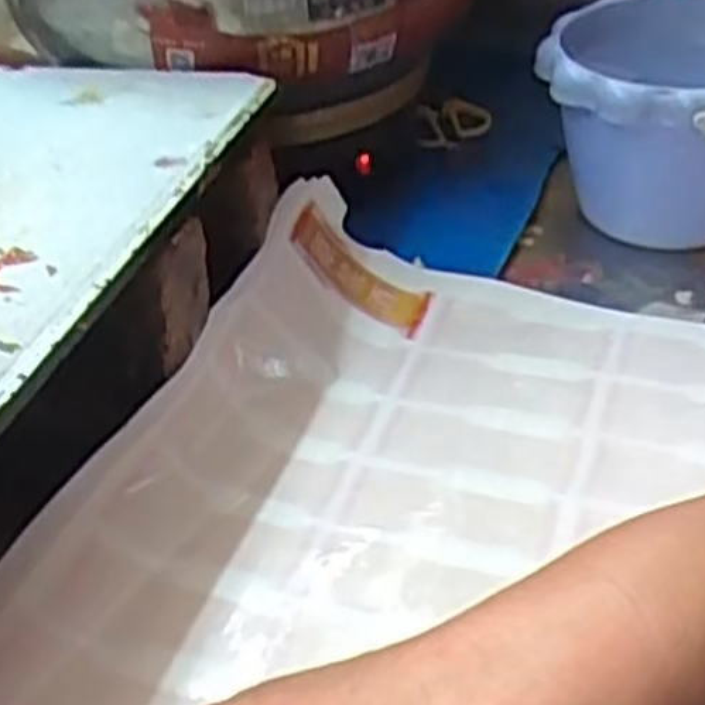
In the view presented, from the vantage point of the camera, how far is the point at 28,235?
0.446 meters

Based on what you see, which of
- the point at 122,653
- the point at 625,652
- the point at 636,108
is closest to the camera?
the point at 625,652

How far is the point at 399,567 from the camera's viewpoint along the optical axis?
46.2cm

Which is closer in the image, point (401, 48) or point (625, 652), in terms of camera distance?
point (625, 652)

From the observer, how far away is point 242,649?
0.428 meters

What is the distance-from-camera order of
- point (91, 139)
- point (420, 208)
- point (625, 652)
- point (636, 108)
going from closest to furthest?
1. point (625, 652)
2. point (91, 139)
3. point (636, 108)
4. point (420, 208)

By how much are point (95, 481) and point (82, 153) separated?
154mm

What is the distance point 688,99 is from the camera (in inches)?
22.25

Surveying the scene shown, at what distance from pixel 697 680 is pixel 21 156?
397 mm

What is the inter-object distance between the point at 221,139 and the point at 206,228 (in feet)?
0.141

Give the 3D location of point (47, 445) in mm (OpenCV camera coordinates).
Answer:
(-152, 47, 536)

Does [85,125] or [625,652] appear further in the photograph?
[85,125]

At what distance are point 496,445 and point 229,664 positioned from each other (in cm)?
17.2

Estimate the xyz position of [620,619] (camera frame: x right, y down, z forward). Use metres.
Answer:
(0.053, 0.053, 0.218)

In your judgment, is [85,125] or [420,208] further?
[420,208]

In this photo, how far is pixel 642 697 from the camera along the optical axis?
0.687 ft

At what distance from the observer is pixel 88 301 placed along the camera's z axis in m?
0.408

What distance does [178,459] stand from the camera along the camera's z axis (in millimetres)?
489

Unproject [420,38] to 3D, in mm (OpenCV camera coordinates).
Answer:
(40, -187, 649)

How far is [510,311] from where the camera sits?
1.981 ft

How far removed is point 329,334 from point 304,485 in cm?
9.8

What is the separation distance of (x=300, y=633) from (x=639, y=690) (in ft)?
0.797

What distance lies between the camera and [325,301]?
22.81 inches
